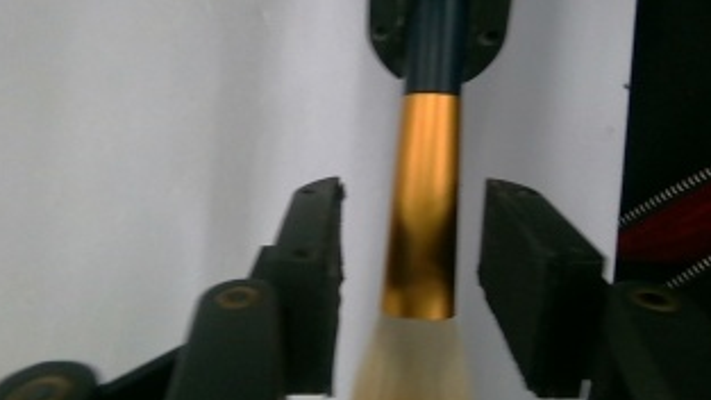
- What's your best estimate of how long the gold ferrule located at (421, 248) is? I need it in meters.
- 0.045 m
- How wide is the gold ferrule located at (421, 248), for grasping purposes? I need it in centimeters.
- 1.3 cm
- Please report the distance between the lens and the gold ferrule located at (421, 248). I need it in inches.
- 3.9 in
